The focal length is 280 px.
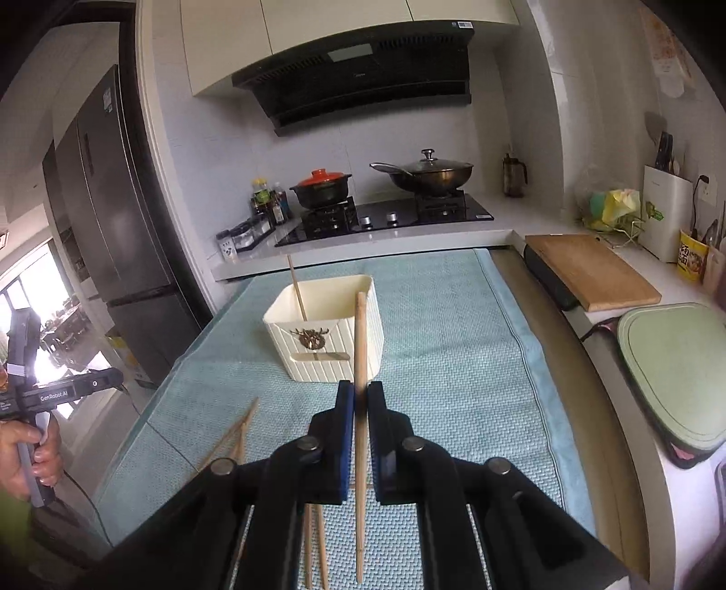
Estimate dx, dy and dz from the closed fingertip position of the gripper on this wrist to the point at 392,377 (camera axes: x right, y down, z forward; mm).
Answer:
(53, 65, 308)

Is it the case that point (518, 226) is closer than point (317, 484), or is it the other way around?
point (317, 484)

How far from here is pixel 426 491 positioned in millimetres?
60

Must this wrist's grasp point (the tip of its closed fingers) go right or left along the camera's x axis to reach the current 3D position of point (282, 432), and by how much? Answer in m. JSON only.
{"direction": "left", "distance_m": 0.116}

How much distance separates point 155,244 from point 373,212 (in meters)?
0.891

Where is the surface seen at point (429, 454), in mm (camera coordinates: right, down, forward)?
(21, 42, 74)

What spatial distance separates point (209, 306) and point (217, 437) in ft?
2.333

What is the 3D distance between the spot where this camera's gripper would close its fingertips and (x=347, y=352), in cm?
27.7

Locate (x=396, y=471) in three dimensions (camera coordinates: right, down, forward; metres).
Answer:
(0.011, 0.046, 0.073)

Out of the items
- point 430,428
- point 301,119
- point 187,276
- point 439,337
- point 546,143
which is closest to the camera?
point 430,428

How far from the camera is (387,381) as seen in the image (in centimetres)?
43.3

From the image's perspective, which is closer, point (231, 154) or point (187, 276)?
point (187, 276)

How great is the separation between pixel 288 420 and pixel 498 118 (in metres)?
1.410

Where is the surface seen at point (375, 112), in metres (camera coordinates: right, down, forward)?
(0.074, -0.926, 1.034)

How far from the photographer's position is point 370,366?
1.407 ft

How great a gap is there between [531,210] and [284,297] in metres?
0.897

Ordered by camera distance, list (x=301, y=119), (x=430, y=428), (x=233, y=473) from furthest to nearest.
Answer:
1. (x=301, y=119)
2. (x=430, y=428)
3. (x=233, y=473)

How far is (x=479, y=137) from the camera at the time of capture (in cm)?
101.0

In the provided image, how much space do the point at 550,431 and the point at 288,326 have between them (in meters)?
0.397

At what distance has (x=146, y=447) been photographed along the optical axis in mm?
372

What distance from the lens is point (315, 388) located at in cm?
44.7

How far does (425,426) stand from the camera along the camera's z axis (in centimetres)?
34.7

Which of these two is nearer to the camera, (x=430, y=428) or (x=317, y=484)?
(x=317, y=484)

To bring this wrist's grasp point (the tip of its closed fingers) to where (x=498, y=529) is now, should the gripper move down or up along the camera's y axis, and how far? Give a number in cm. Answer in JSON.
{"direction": "down", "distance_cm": 1.7}

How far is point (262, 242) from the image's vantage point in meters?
1.079

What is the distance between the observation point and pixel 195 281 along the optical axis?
2.981ft

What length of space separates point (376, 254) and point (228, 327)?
470mm
